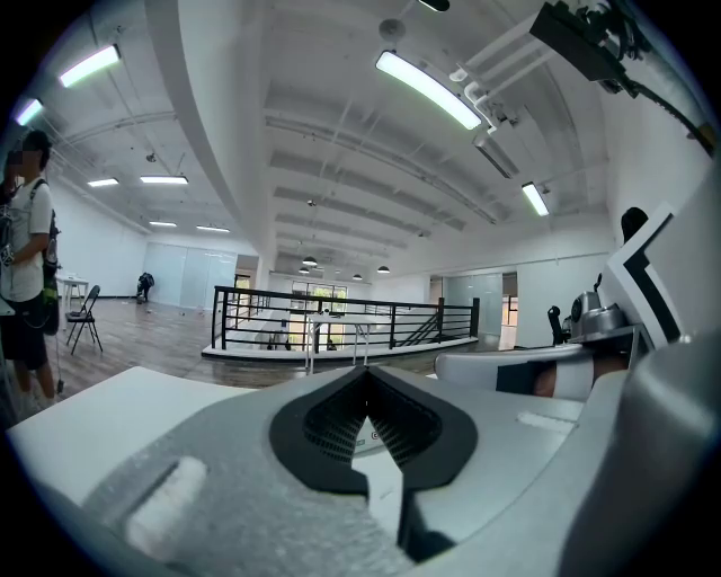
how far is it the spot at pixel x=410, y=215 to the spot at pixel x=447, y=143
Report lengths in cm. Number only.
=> 255
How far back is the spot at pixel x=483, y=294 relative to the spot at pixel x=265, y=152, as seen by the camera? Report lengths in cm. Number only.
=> 268
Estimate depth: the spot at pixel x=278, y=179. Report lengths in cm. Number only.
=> 317
